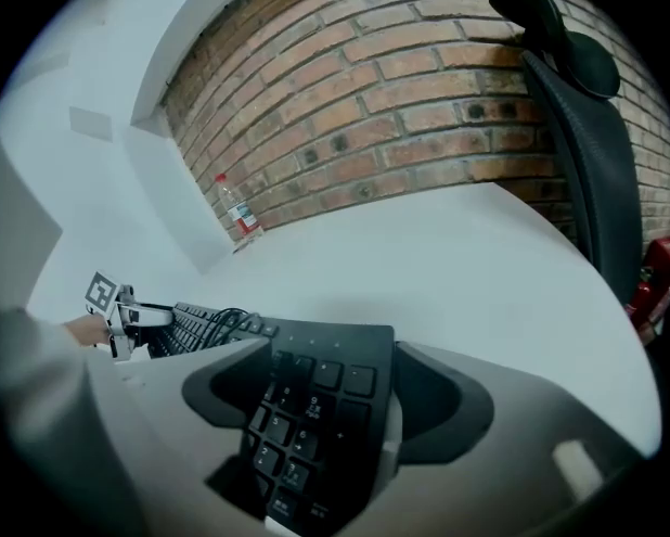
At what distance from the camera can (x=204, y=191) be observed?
1.676ft

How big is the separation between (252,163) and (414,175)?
1.407ft

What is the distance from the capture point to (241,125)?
0.318 m

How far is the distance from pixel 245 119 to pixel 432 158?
0.467 metres

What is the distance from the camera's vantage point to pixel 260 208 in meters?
0.488

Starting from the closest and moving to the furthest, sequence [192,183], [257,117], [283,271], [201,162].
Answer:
1. [283,271]
2. [257,117]
3. [201,162]
4. [192,183]

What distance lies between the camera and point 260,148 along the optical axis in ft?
1.160

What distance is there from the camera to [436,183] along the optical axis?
0.971ft

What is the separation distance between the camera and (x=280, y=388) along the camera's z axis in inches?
3.23

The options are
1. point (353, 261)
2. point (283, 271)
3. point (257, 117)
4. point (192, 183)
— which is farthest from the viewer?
point (192, 183)

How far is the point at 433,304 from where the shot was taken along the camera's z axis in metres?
0.124

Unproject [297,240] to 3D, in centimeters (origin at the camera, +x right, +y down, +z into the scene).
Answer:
(-8.2, -6.2, 35.1)

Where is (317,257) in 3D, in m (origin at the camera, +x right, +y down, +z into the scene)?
(-0.028, -0.017, 0.256)

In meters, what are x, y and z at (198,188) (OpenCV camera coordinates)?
(-0.552, -0.322, 0.508)

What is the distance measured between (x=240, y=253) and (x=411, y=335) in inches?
19.89

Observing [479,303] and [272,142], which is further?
[272,142]

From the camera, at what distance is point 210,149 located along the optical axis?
0.384 metres

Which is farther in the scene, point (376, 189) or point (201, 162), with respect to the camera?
point (201, 162)

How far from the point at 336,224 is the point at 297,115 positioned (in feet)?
0.888

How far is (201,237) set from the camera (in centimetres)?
53.9

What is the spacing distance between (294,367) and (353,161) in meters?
0.383

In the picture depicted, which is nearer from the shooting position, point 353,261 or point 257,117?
point 353,261

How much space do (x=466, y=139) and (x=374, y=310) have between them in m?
0.371
